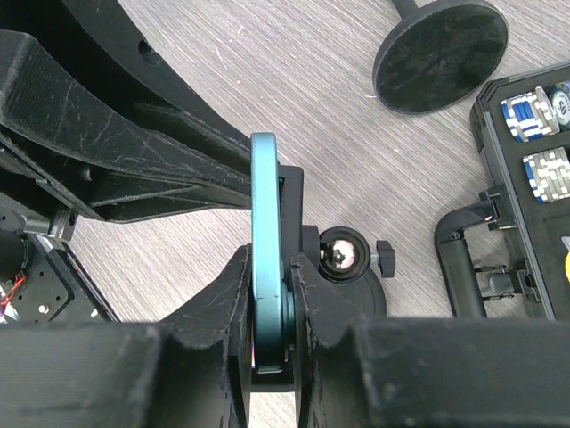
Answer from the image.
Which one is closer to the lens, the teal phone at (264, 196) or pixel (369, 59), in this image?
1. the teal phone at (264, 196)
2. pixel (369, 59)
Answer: 1
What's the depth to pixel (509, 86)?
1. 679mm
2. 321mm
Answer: 2
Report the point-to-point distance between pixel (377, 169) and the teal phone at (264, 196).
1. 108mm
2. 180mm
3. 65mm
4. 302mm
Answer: 4
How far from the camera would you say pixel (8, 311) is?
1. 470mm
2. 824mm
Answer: 1
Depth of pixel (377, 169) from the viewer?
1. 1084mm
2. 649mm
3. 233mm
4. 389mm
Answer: 4
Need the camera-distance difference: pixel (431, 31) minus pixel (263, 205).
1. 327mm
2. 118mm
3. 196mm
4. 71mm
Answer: 3
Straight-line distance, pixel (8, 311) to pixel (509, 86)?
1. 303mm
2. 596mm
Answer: 2
